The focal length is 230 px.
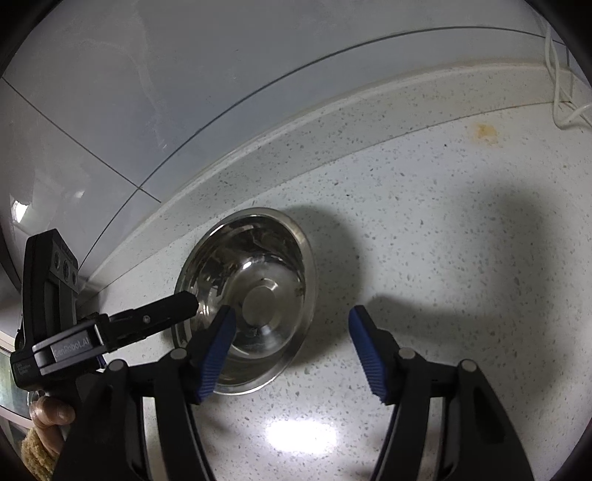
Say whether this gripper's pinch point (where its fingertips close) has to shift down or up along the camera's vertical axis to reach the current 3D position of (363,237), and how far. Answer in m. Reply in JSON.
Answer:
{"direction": "up", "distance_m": 0.046}

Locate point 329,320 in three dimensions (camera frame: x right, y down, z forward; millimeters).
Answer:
(24, 45, 140)

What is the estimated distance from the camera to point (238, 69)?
13.8 centimetres

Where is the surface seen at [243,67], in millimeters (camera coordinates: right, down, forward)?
(-39, -148, 136)

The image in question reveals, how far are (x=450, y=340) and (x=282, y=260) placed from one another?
0.413 ft

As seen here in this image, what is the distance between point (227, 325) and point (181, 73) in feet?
0.657

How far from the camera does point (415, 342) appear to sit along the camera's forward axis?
10.7 centimetres

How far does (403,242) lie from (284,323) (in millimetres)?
98

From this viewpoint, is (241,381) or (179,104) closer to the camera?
(241,381)

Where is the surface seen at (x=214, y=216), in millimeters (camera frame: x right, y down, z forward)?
(-94, -41, 260)

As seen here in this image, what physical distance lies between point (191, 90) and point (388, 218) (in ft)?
0.640

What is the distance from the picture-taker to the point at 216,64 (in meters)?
0.132

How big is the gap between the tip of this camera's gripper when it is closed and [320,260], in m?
0.048

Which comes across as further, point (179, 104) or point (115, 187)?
point (115, 187)

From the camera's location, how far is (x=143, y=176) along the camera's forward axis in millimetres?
212

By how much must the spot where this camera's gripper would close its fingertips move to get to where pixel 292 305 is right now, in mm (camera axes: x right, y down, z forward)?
(-1, 1, 26)

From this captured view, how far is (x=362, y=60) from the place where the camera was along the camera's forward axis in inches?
5.11

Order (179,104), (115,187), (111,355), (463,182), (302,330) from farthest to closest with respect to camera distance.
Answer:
(111,355) → (115,187) → (179,104) → (463,182) → (302,330)

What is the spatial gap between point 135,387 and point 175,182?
222 mm

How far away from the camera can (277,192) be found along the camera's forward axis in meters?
0.222

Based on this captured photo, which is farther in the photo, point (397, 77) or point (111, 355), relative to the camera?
point (111, 355)

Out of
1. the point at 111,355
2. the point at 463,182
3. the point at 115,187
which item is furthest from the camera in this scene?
the point at 111,355

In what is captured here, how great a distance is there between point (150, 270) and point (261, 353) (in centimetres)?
25.3

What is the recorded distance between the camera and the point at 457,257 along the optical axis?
11.4 centimetres

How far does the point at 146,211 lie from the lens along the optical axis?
256mm

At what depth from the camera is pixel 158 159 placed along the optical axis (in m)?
0.199

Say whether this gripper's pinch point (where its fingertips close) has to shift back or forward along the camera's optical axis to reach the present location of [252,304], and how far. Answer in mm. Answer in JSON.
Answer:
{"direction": "forward", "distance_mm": 45}
